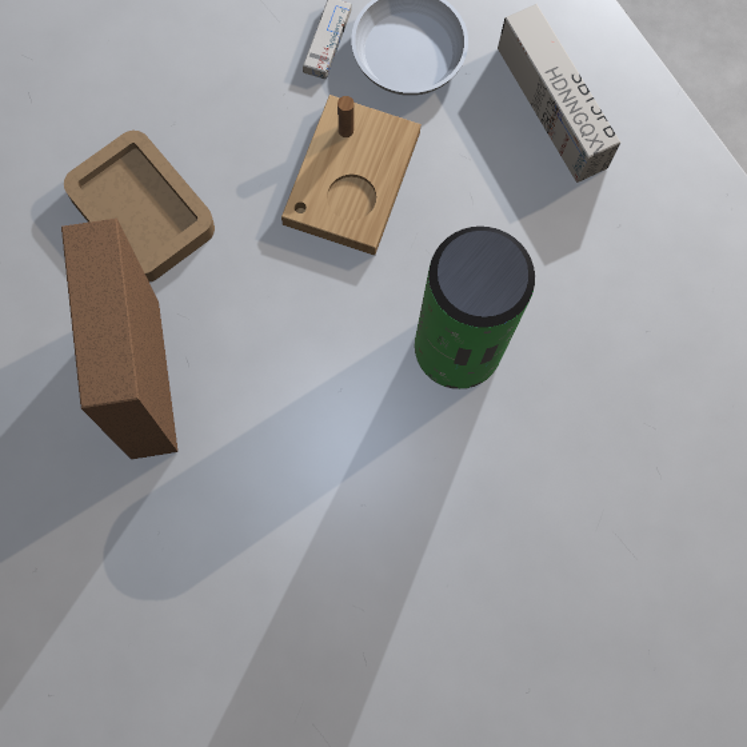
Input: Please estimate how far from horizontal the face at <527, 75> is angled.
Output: 90 degrees
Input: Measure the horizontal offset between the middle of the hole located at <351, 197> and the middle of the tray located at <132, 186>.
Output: 0.130 m
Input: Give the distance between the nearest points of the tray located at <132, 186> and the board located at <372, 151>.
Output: 0.042 m
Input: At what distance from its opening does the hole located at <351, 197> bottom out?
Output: 0.004 m
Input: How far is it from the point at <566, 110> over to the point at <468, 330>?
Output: 0.199 m
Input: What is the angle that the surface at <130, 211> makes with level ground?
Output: 0 degrees
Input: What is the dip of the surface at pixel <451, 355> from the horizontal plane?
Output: 90 degrees
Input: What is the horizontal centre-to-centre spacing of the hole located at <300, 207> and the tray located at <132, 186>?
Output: 0.099 m
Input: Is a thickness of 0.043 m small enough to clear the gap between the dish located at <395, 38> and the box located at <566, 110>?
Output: no
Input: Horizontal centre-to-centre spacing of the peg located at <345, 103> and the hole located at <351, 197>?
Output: 0.045 m
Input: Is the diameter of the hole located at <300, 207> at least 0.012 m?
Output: no
